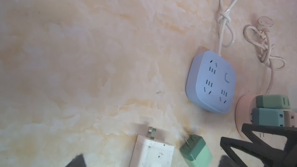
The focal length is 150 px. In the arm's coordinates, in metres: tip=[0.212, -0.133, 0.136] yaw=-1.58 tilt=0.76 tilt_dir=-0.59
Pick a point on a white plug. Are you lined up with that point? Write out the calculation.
White plug: pixel (150, 164)
Where the gripper would land, going straight down: (105, 130)
Gap right in the image ≈ 0.055 m
Gap up in the image ≈ -0.041 m
Image right, in the arm's axes = (cos(yaw), sin(yaw)) = (cos(-1.58), sin(-1.58)) = (-0.009, -1.000)
Image up, in the arm's axes = (-sin(yaw), cos(yaw)) = (1.000, -0.009)
Move = gap right * image right + gap up * image up = 0.055 * (-0.009, -1.000) + (-0.041) * (1.000, -0.009) = (-0.041, -0.055) m
New position = tip + move = (0.212, -0.133) + (-0.041, -0.055) = (0.171, -0.188) m
Length of the move = sqrt((-0.041)^2 + (-0.055)^2) = 0.069 m
Lined up (within 0.02 m)? 0.069 >= 0.02, so no
